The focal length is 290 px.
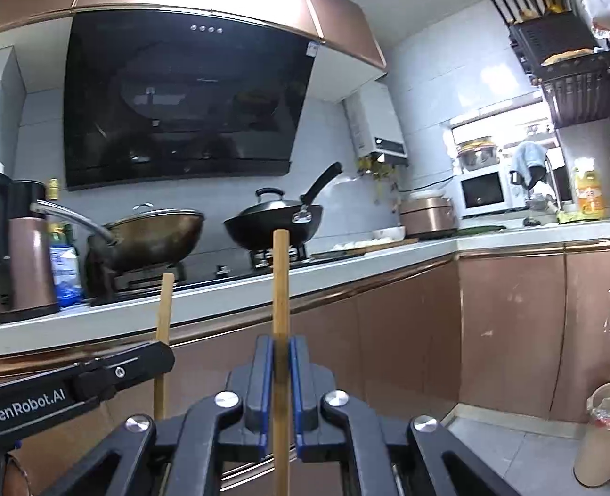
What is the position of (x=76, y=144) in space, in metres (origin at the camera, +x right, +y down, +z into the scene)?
(-0.697, -0.340, 0.645)

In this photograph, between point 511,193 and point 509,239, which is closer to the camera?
point 509,239

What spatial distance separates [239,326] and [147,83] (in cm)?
76.4

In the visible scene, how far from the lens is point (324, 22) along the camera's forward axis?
944 millimetres

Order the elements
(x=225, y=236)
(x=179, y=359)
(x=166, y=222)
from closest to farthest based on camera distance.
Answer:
(x=179, y=359), (x=166, y=222), (x=225, y=236)

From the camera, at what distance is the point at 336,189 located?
4.715 feet

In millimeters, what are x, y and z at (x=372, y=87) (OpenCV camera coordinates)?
(413, -944, 1485)

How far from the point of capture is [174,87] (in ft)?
2.418

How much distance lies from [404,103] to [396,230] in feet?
2.857

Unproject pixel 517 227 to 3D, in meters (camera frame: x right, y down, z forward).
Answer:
(1.081, -0.124, 1.175)

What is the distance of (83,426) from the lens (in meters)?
0.296

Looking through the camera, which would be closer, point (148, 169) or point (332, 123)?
point (148, 169)

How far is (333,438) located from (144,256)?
2.092 ft

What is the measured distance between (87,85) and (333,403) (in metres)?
0.972

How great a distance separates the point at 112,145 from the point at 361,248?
0.934m

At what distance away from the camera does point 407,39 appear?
4.812 ft

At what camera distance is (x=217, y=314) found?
1.522ft

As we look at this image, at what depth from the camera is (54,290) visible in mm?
378

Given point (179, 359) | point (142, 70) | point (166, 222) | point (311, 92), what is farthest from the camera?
point (311, 92)

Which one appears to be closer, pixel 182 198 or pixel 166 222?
pixel 166 222

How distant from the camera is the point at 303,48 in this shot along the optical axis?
89.3cm

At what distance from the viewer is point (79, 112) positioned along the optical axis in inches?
23.67

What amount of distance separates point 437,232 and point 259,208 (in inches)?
38.14
